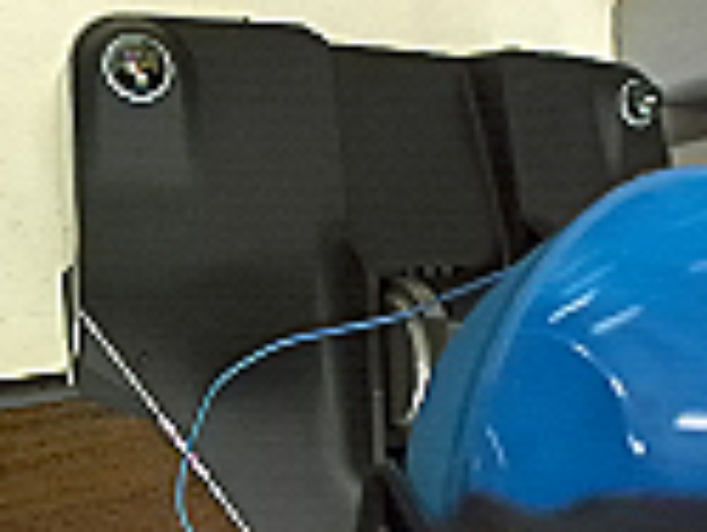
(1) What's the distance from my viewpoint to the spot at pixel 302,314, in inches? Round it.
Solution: 17
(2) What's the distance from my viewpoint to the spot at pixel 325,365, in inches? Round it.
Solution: 16
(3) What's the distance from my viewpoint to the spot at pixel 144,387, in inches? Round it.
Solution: 15
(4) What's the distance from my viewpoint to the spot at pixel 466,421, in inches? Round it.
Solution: 6
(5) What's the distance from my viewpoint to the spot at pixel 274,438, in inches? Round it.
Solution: 16
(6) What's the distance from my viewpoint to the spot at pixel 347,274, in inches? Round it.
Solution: 17
